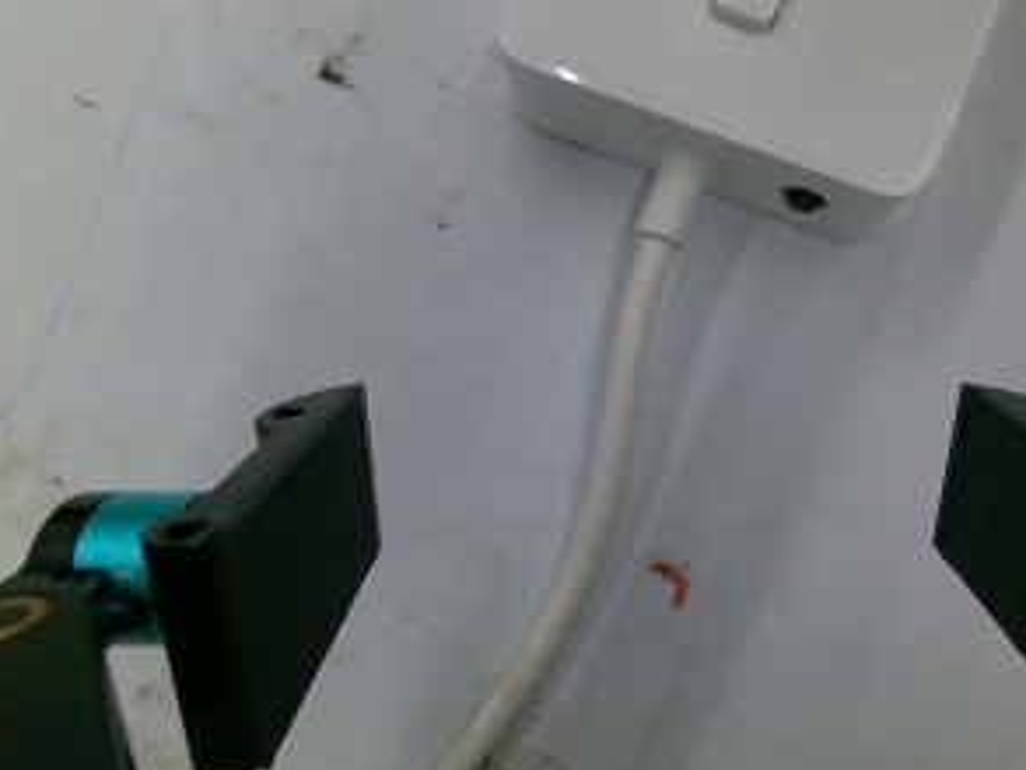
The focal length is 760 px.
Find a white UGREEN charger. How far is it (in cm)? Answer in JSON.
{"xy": [807, 89], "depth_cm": 13.8}
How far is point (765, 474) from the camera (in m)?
0.165
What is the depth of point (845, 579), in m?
0.164
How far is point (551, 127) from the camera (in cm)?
16.3
